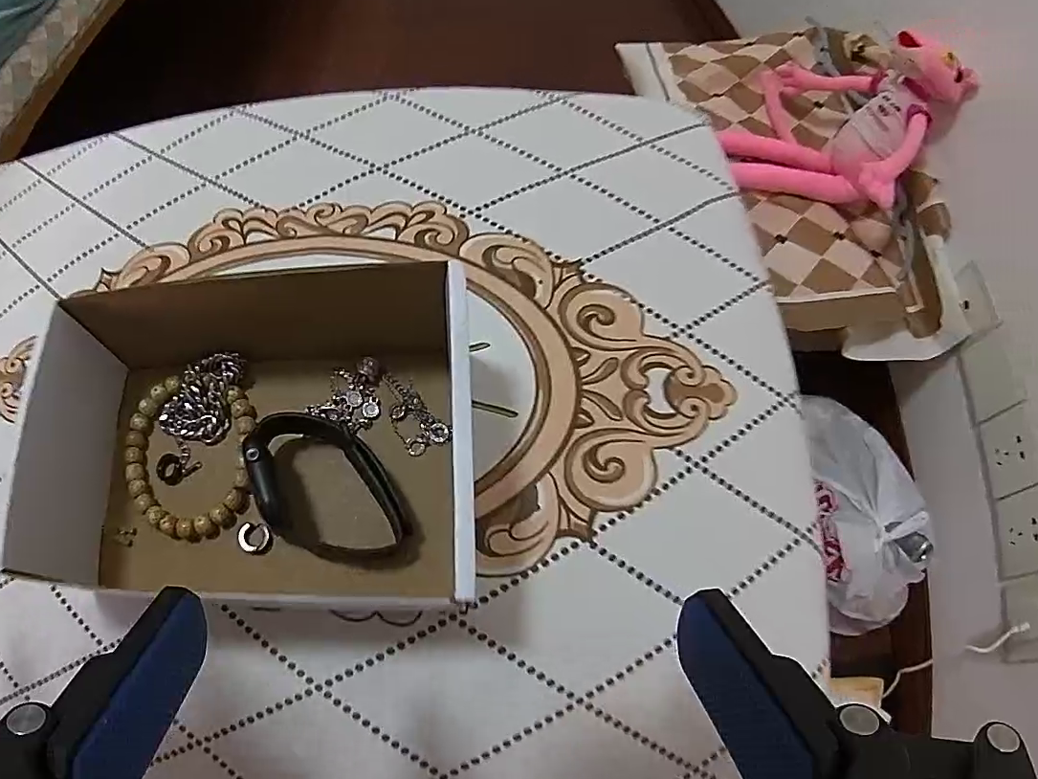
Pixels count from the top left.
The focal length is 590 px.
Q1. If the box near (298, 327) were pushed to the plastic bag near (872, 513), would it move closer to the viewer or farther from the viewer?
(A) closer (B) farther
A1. B

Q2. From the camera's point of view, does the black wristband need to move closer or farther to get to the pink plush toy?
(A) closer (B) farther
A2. B

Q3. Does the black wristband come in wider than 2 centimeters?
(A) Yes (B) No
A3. A

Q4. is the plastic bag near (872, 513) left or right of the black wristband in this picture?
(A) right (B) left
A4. A

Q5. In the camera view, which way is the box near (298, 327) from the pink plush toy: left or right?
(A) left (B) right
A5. A

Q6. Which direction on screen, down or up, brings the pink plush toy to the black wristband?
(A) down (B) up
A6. A

